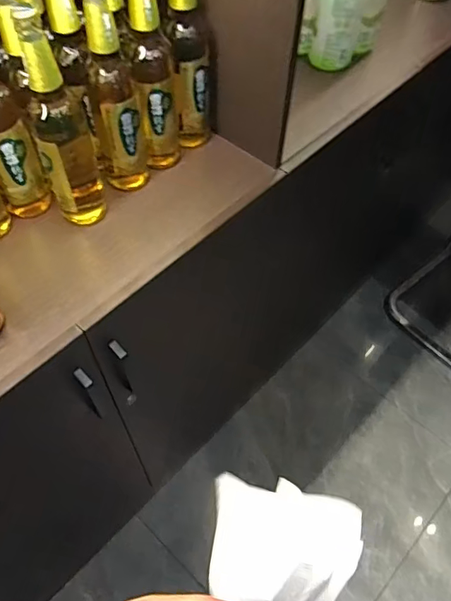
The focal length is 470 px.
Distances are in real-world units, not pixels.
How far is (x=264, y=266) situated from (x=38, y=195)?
2.381ft

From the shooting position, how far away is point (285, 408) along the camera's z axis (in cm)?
145.1

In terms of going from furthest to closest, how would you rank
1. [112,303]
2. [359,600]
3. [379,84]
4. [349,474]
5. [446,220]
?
[446,220]
[349,474]
[359,600]
[379,84]
[112,303]

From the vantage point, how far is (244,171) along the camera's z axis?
2.493 feet

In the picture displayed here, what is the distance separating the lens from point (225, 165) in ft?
2.532

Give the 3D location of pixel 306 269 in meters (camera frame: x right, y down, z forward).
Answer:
(0.229, -0.083, 1.364)

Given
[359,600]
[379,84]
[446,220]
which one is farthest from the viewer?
[446,220]

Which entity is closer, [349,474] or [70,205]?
[70,205]

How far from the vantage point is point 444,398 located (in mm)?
1523

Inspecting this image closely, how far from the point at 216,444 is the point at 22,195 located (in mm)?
968

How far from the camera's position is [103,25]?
22.06 inches

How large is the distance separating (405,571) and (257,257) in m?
0.935

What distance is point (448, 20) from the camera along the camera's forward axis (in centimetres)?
112.5

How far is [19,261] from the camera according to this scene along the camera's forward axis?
2.195ft

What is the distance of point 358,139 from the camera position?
46.46 inches

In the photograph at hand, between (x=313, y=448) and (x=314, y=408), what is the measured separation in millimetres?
131

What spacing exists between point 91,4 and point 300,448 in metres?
1.220

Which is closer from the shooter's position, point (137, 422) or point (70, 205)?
point (70, 205)

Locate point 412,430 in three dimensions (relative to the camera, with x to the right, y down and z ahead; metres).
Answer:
(0.587, 0.413, 1.462)

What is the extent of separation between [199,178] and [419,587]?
1187 millimetres

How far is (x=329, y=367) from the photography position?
162.1 centimetres

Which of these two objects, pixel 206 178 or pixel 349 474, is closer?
pixel 206 178

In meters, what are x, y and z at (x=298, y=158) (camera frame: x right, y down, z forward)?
(0.116, -0.225, 0.782)
